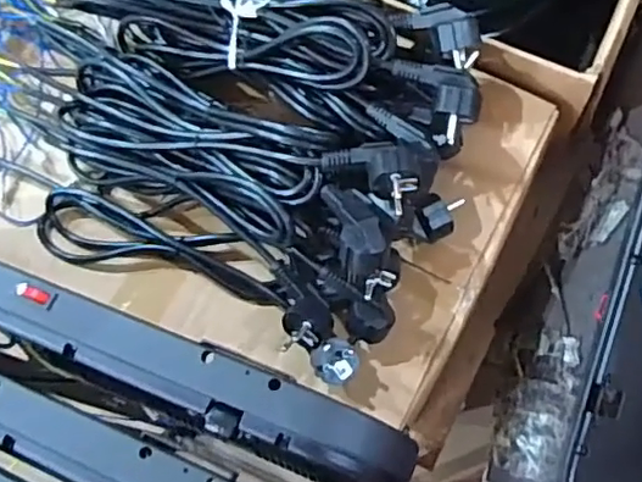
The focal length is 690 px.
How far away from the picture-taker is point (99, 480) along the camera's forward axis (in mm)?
473

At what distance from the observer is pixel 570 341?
0.588 m

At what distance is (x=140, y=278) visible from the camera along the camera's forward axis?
0.617 m

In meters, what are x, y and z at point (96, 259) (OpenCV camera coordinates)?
(-0.193, 0.017, 0.620)

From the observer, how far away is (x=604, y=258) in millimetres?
587

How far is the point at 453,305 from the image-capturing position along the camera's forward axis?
21.81 inches

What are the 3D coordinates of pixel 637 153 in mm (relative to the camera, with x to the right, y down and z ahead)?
(286, -79, 599)

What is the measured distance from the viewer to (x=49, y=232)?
63.3 centimetres

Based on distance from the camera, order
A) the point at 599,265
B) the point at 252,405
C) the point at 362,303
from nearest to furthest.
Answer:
1. the point at 252,405
2. the point at 362,303
3. the point at 599,265

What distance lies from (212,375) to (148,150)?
21.0cm

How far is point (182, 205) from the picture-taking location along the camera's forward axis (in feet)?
2.038

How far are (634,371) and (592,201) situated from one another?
15.5 cm

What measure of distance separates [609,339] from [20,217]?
524mm

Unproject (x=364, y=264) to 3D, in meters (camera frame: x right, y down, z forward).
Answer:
(0.032, 0.017, 0.489)

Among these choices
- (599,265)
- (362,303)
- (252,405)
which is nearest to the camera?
(252,405)

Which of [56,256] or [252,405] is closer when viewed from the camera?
[252,405]

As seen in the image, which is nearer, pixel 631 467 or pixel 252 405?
pixel 252 405

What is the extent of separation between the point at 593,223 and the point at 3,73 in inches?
21.50

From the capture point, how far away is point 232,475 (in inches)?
18.51

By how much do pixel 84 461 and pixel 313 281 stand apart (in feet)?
0.676

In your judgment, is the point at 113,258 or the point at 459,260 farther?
the point at 113,258

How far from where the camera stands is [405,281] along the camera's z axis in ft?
1.876

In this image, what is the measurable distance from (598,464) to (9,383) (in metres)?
0.447
